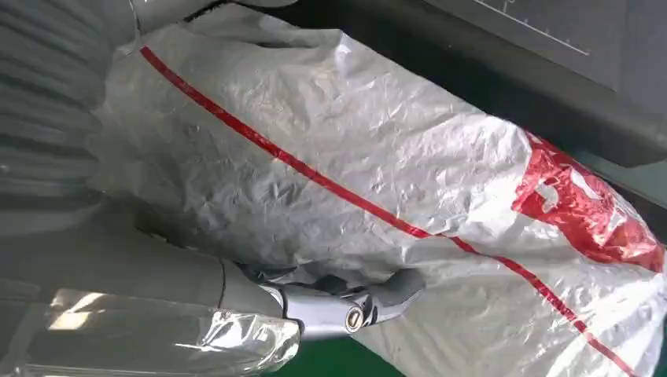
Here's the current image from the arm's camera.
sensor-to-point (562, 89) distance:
5.2 in
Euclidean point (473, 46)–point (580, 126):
2.3 in
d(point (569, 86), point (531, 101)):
0.6 in
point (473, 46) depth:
5.1 in
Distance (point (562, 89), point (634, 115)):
1.5 in
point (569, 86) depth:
5.3 in
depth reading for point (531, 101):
5.4 in
